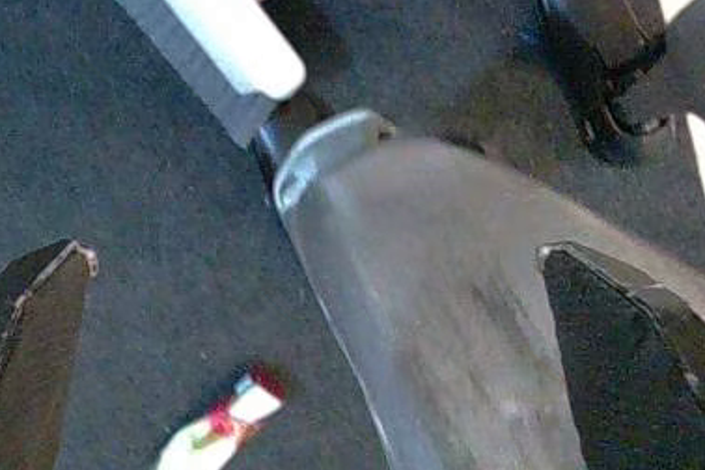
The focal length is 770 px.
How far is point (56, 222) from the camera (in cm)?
62.4
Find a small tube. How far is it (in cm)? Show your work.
Location: (204, 442)
Endpoints: (188, 421), (228, 461)
Size in pixels = √((228 - 188)² + (461 - 421)²) = 57 px
Physical size ≈ 4.6 cm
Distance = focal length · physical size / size in pixels = 770 · 4.6 / 57 = 62.1 cm
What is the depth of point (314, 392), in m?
0.654
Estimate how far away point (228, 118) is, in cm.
59.7
